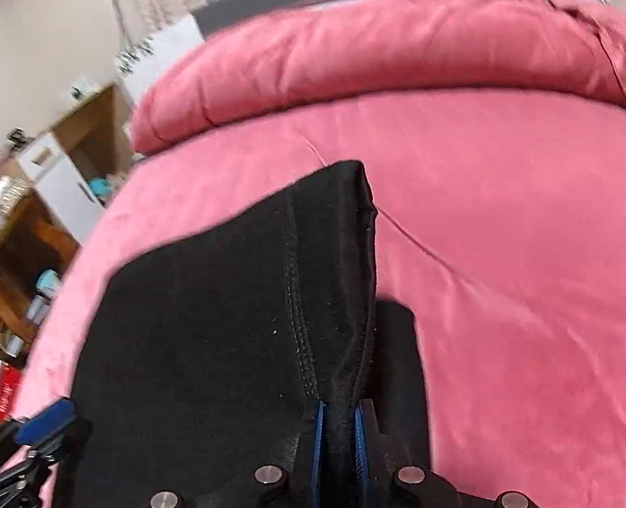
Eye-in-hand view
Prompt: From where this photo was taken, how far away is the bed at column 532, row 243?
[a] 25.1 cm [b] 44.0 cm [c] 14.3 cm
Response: a

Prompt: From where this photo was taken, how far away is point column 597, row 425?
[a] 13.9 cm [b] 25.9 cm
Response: a

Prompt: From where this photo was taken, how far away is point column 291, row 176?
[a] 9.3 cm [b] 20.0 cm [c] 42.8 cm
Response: c

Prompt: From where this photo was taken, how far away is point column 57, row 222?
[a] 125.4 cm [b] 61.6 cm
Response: a

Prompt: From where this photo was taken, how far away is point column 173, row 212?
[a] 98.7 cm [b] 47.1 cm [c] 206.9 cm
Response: b

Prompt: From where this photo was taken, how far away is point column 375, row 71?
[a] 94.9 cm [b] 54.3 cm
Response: b

